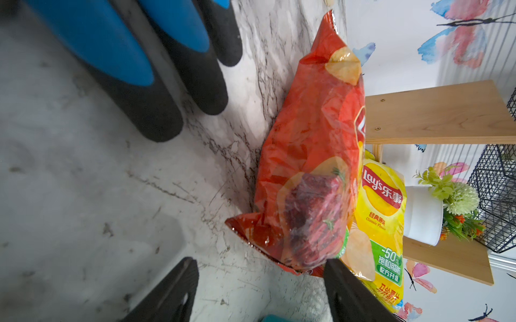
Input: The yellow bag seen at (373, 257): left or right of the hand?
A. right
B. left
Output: A. right
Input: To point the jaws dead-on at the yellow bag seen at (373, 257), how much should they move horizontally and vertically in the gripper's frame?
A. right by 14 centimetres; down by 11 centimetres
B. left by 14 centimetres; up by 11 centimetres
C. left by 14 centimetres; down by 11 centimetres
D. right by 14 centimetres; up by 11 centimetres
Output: A. right by 14 centimetres; down by 11 centimetres
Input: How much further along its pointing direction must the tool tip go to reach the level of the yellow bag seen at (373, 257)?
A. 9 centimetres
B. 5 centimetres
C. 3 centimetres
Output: A. 9 centimetres
